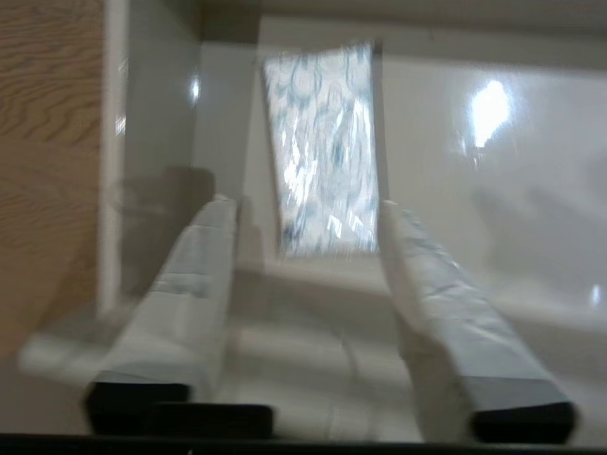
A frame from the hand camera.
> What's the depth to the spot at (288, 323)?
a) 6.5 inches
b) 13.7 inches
b
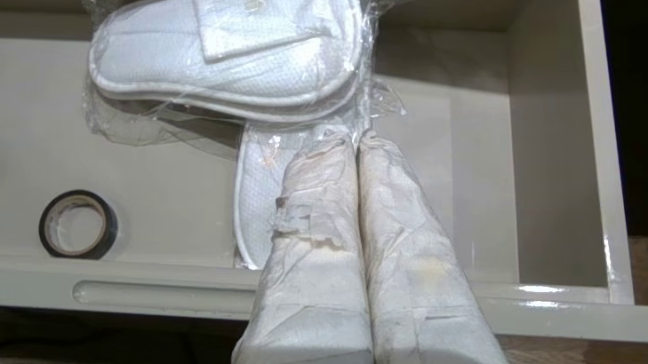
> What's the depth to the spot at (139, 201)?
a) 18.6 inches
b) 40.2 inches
a
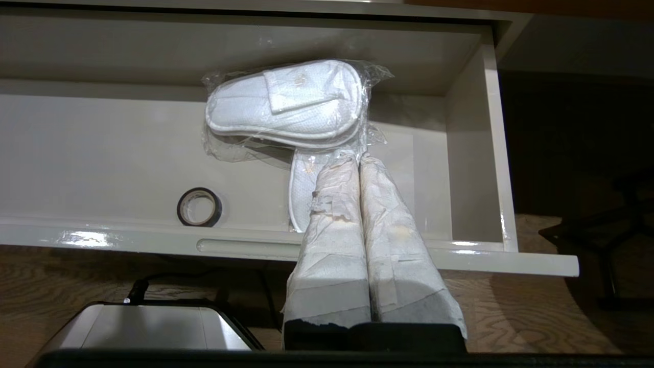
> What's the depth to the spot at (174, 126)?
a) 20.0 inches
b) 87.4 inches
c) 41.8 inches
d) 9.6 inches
a
